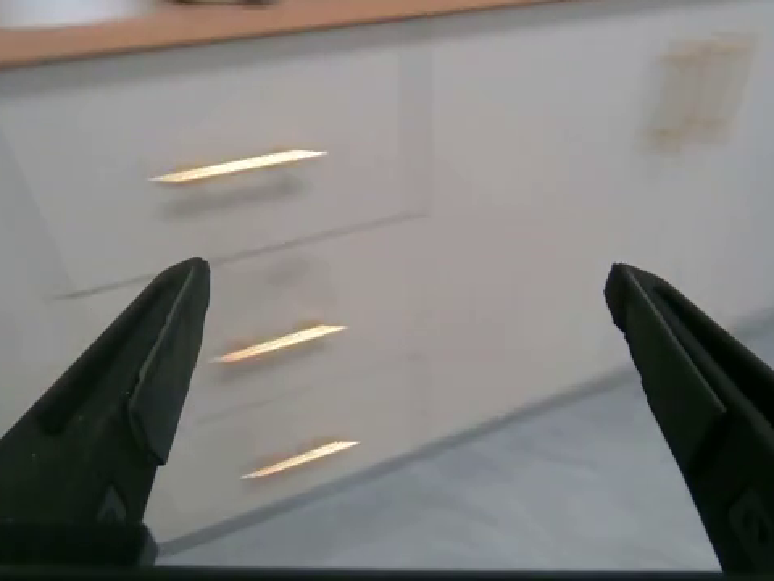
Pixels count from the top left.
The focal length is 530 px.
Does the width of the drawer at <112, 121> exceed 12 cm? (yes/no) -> Yes
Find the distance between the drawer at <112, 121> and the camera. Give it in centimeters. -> Roughly 47.9 cm
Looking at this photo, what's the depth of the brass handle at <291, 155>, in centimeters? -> Roughly 56.1 cm
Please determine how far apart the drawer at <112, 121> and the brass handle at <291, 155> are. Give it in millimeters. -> Roughly 172 mm
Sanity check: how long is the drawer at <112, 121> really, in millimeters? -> Roughly 375 mm
